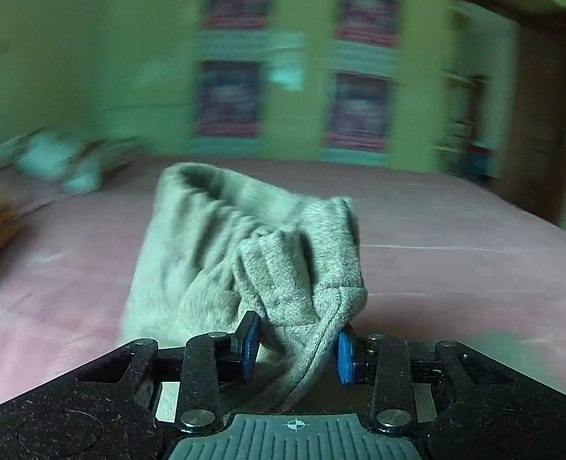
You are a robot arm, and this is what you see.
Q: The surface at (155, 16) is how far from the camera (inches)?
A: 62.6 inches
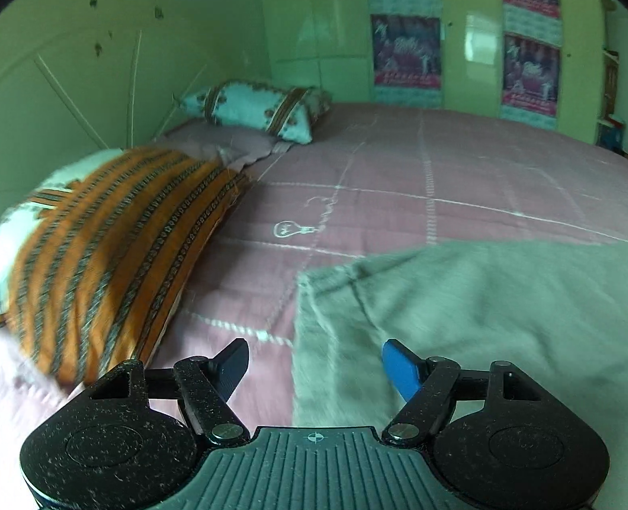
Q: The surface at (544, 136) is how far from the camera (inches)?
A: 33.5 inches
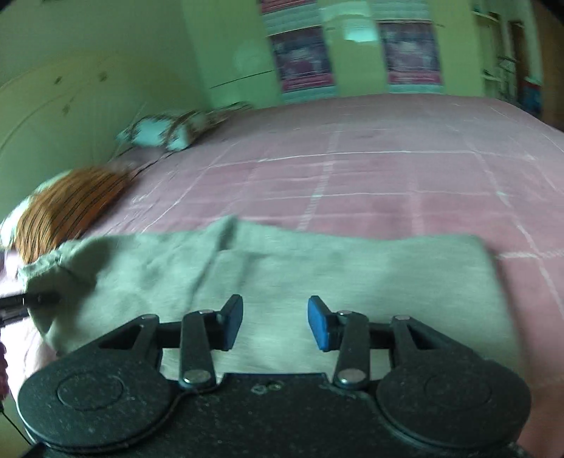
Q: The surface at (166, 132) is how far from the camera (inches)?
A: 37.3 inches
